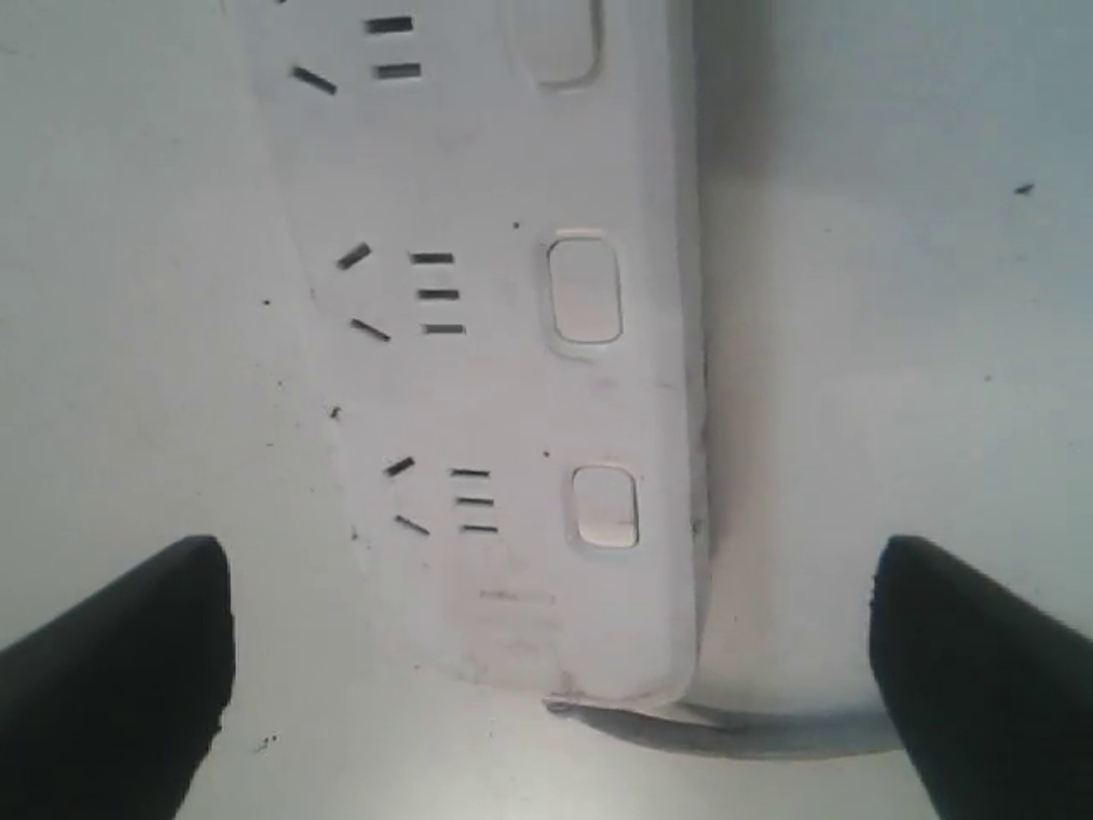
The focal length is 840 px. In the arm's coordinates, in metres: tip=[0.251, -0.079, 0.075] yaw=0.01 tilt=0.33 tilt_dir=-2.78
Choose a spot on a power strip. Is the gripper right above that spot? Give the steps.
Power strip: pixel (496, 342)
Going straight down, the gripper lands at: (607, 477)
Error right in the picture ≈ -0.020 m
Error up in the picture ≈ 0.023 m
Picture right, in the arm's axes = (cos(yaw), sin(yaw)) = (cos(0.01), sin(0.01)) = (1.000, 0.010)
Picture up, in the arm's axes = (-sin(yaw), cos(yaw)) = (-0.010, 1.000)
Move = error right × picture right + error up × picture up = -0.020 × (1.000, 0.010) + 0.023 × (-0.010, 1.000) = (-0.020, 0.023) m
New position = tip + move = (0.251, -0.079) + (-0.020, 0.023) = (0.231, -0.056) m
Distance to move = √((-0.020)² + 0.023²) = 0.030 m
Lined up (within 0.02 m)? 0.030 ≥ 0.02, so no
